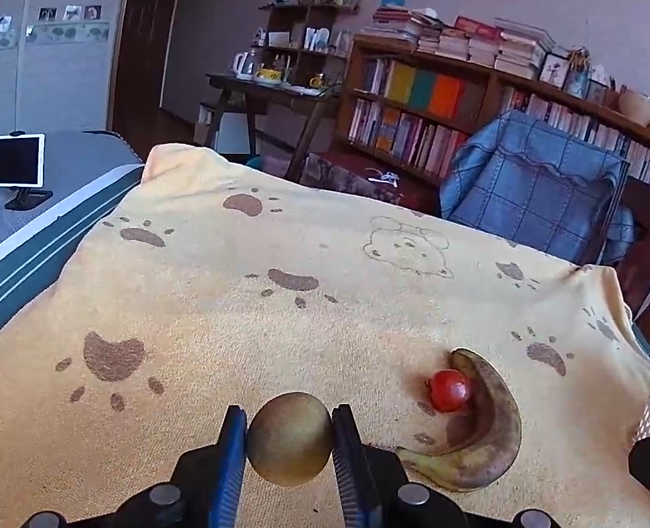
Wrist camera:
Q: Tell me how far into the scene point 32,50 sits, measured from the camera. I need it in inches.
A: About 91.8 inches from the camera.
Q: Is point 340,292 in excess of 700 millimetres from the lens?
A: no
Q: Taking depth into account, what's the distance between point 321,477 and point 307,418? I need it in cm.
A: Somewhere around 10.3 centimetres.
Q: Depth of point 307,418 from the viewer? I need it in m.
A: 0.112 metres or so.
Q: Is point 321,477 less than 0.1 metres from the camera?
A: no
